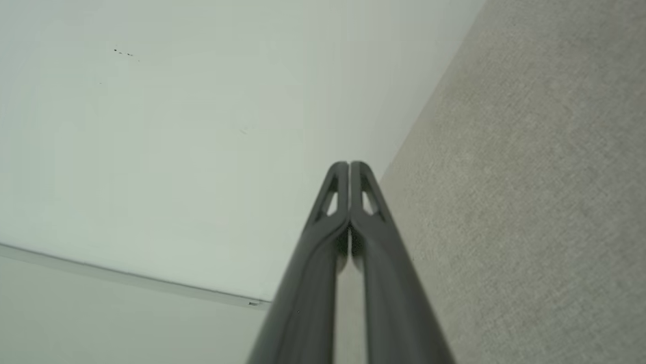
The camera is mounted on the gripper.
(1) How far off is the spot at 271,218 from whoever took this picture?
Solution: 0.849 m
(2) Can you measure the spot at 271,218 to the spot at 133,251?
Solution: 0.399 m
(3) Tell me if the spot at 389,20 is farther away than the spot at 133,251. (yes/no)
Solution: No
